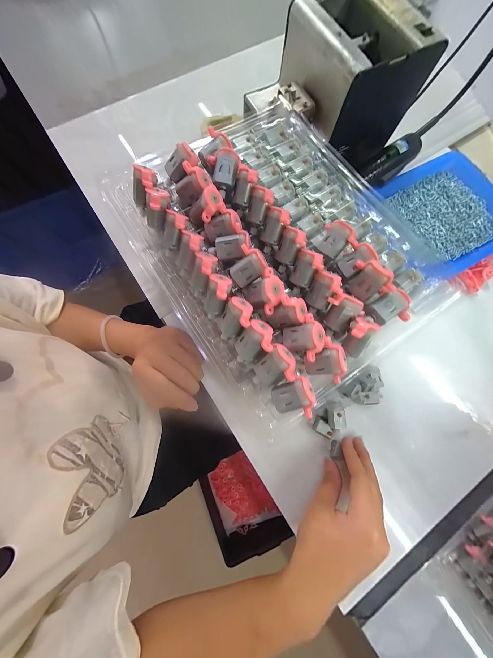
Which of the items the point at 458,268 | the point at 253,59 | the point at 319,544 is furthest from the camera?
the point at 253,59

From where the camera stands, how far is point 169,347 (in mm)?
227

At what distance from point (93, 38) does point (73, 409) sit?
74.3cm

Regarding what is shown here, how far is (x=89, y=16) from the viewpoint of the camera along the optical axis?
41.7 centimetres

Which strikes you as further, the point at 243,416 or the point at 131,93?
the point at 131,93

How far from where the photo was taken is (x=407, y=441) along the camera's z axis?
0.27 metres

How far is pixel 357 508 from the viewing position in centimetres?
19.1

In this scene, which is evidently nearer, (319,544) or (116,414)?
(319,544)

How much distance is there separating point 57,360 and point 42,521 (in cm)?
14.2

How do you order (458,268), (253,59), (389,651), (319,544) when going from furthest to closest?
(253,59) → (458,268) → (389,651) → (319,544)

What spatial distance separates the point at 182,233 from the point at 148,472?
39.5 centimetres

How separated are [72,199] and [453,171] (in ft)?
3.32

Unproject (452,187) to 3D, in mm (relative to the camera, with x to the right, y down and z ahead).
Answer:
(340, -234, 343)

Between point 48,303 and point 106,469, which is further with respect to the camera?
point 48,303

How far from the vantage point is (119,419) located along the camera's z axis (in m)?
0.31

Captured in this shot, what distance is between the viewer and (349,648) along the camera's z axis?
0.98 meters

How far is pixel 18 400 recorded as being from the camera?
0.19 m

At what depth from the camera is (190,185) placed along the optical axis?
6.69 inches

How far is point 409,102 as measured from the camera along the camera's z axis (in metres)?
0.27

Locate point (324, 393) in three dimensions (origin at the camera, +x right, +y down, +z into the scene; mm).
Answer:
(57, 47, 153)

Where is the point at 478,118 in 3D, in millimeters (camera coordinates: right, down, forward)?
(446, -405, 399)

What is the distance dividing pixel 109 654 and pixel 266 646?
136 millimetres

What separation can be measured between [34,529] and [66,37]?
91.5cm
